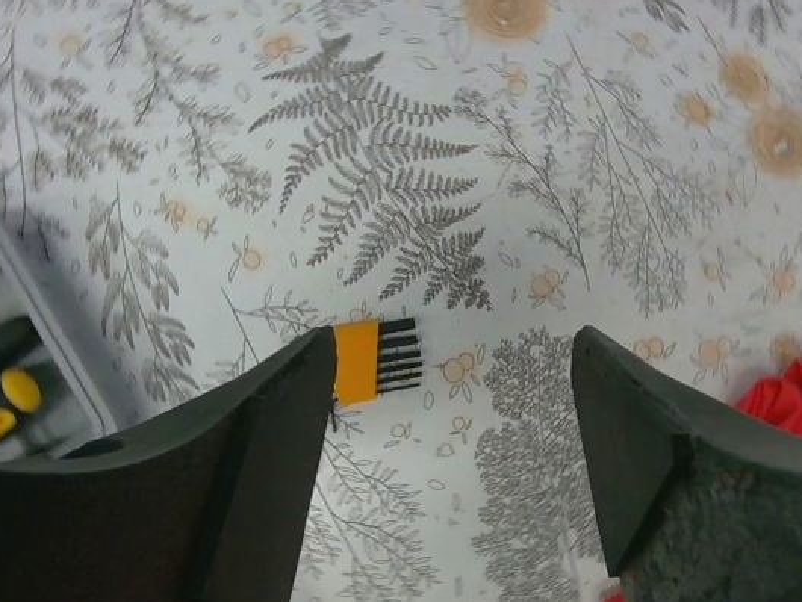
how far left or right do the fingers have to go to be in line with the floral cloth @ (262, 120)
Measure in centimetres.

9.3 centimetres left

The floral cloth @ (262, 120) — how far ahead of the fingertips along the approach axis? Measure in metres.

0.157 metres

